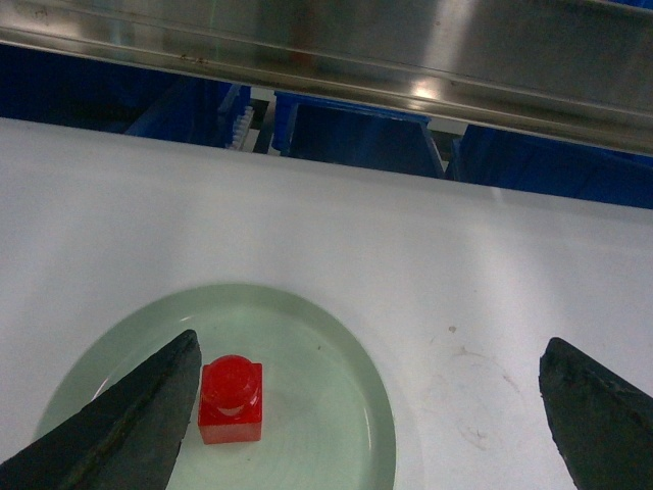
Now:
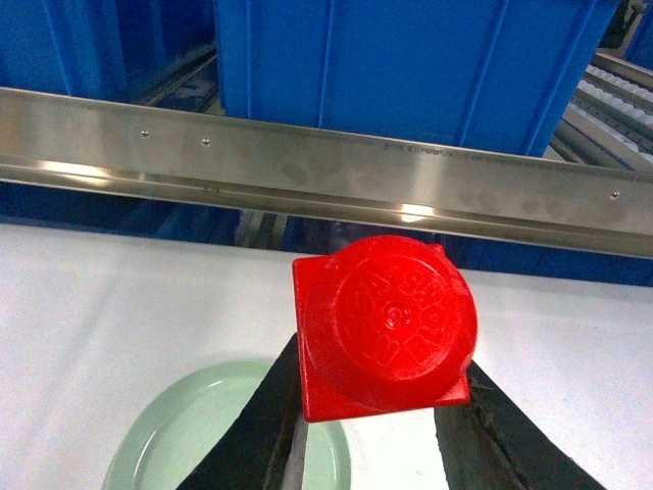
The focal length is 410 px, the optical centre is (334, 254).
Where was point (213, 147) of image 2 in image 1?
out of view
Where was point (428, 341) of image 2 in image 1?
moved
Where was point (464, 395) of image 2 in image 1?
on the gripper
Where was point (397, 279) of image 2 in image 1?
moved
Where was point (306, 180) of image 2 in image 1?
[329, 38]
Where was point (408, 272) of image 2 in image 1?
moved
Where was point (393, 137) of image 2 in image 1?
out of view
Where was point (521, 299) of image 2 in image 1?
[581, 226]
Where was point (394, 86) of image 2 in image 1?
out of view
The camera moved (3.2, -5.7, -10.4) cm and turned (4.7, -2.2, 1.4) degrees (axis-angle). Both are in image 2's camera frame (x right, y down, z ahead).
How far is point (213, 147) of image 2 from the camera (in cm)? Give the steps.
Match in image 1: out of view, so can't triangulate
Estimated depth ≈ 38.5 cm
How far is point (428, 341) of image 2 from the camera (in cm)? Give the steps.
Match in image 1: it moved, so can't triangulate
Estimated depth ≈ 6.6 cm
